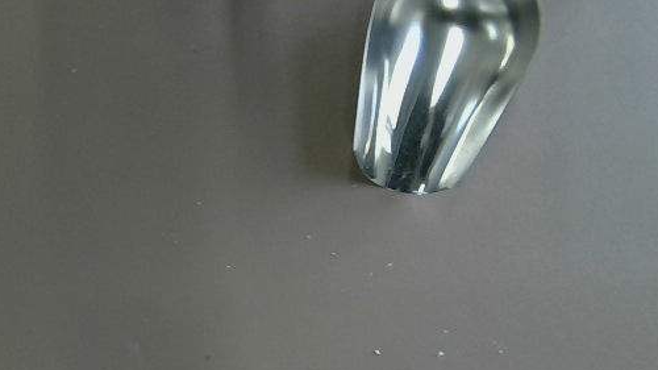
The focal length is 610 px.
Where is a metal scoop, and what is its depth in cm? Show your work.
Location: (453, 32)
Edge pixels: (369, 30), (532, 53)
Apparent size = √((532 − 369)² + (53 − 30)²) = 165 px
True size ≈ 9.8 cm
Distance = focal length × true size / apparent size = 610 × 9.8 / 165 = 36.2 cm
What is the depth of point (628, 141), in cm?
38.9
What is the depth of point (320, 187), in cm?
38.6
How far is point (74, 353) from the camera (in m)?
0.379
